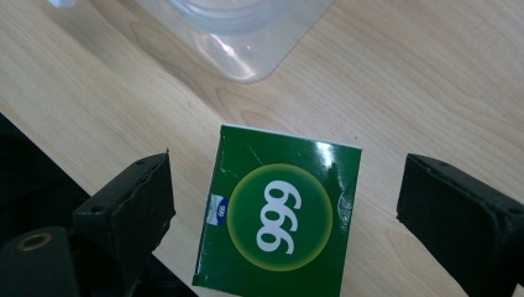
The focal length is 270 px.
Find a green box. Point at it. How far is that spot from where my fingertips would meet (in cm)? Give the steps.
Where the fingertips would meet: at (282, 164), depth: about 11.2 cm
Green box: at (276, 230), depth: about 13.6 cm
Ahead = object depth - fingertip depth = 13.6 - 11.2 = 2.4 cm
Right of the fingertips: about -0.1 cm
Down from the fingertips: about 3.5 cm
Total distance = sqrt(ahead^2 + right^2 + down^2) = sqrt(2.4^2 + (-0.1)^2 + 3.5^2) = 4.2 cm
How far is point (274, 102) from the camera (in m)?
0.22
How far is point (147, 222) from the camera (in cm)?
7.7
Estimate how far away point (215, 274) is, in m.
0.14
